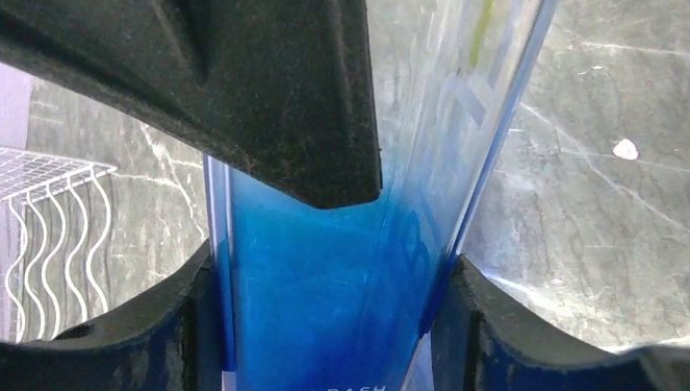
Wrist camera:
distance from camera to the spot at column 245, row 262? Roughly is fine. approximately 10 cm
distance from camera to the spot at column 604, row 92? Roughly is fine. approximately 21 cm
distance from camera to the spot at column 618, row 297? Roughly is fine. approximately 20 cm
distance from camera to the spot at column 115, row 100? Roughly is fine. approximately 6 cm
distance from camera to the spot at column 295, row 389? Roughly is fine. approximately 12 cm
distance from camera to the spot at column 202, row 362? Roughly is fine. approximately 7 cm
